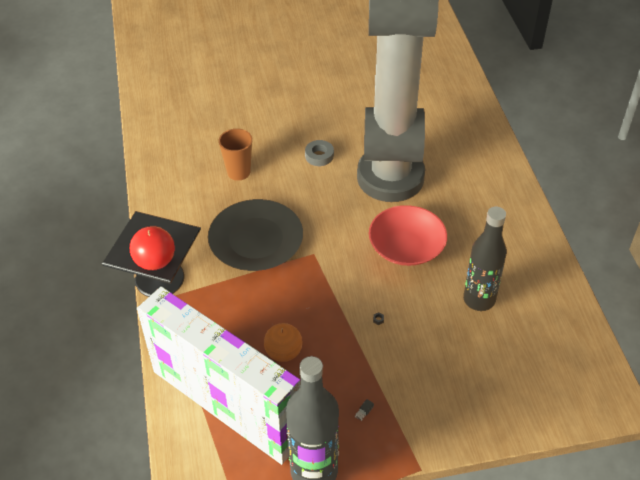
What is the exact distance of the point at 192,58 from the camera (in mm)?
2147

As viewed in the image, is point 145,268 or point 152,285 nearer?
point 145,268

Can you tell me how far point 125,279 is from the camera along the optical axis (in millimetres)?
2900

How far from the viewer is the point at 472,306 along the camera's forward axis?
5.439ft

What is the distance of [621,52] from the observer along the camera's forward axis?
363.2 cm

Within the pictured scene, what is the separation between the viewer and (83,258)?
2.96 metres

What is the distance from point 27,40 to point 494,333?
275.0 cm

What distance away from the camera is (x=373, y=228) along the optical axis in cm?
175.9

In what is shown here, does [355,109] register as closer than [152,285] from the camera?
No

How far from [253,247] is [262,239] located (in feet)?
0.09

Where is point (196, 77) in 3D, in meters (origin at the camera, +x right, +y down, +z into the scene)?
(-0.284, -0.374, 2.101)

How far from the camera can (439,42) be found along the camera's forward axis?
2.18 m

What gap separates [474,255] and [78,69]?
8.070 feet

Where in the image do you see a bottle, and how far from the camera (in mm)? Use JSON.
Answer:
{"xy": [486, 263], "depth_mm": 1559}

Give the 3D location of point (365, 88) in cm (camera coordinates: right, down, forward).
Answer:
(10.3, -34.3, 207.1)

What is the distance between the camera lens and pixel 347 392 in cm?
155.1

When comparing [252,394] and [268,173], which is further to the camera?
[268,173]

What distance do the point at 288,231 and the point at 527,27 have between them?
2.21 meters
